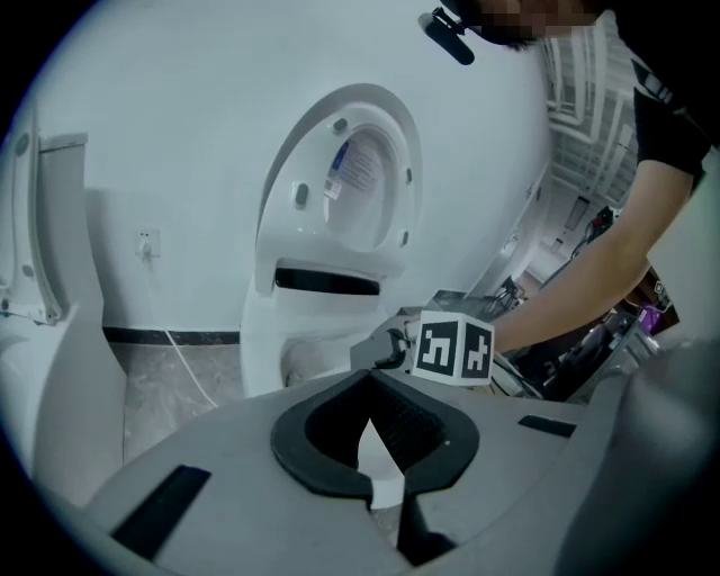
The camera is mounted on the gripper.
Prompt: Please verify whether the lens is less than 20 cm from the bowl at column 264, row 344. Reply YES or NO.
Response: NO

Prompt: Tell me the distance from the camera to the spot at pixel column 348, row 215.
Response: 43.0 cm

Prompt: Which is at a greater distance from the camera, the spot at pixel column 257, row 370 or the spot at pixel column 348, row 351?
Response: the spot at pixel column 348, row 351

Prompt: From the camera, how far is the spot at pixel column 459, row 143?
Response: 56.9 cm

